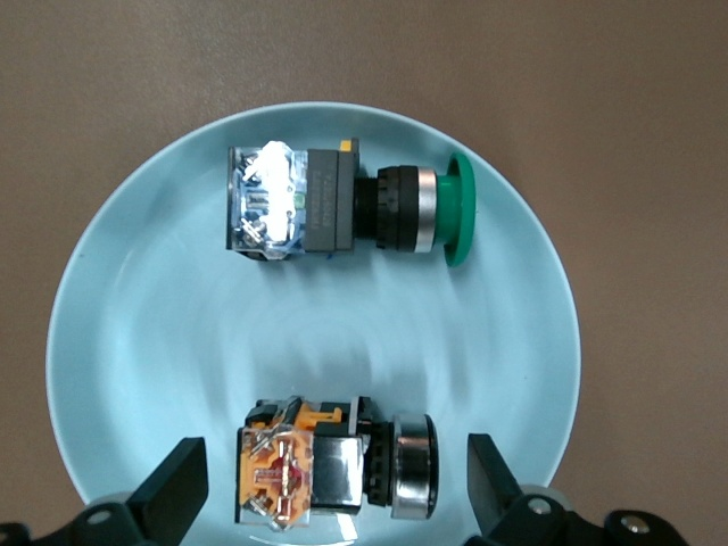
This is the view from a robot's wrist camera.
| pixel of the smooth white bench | Not in view. |
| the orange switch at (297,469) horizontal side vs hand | left |
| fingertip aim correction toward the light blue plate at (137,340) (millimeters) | left by 76, up by 39 |
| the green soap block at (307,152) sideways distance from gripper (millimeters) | No green soap block in view. |
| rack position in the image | Not found. |
